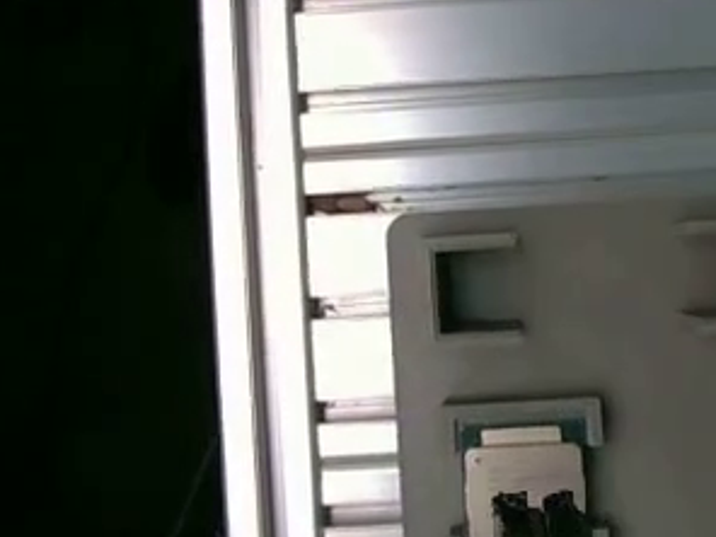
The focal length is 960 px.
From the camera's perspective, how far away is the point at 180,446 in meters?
1.233

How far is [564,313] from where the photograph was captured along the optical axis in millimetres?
358

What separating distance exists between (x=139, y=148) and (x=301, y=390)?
2.940 ft

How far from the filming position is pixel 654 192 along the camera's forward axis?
36.0 cm

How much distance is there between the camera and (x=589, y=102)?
1.182ft

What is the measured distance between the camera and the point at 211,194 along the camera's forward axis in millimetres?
378

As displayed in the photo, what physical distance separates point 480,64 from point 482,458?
0.148m

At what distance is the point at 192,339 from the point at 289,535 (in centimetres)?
86.1

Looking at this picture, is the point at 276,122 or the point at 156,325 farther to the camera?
the point at 156,325

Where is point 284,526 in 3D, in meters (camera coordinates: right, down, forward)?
(-0.028, 0.099, 0.384)

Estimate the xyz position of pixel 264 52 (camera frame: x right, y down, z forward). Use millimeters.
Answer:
(-36, -85, 373)

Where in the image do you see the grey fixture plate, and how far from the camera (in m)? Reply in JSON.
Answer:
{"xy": [693, 356], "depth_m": 0.353}

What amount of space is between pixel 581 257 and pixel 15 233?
1.018 metres

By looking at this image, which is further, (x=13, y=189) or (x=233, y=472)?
(x=13, y=189)

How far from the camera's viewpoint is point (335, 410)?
0.380 metres

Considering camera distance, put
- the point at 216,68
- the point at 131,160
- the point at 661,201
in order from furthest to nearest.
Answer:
the point at 131,160 > the point at 216,68 > the point at 661,201

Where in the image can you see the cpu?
(523, 480)

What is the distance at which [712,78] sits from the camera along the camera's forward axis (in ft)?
1.162

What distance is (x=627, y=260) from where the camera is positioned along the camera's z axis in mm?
354
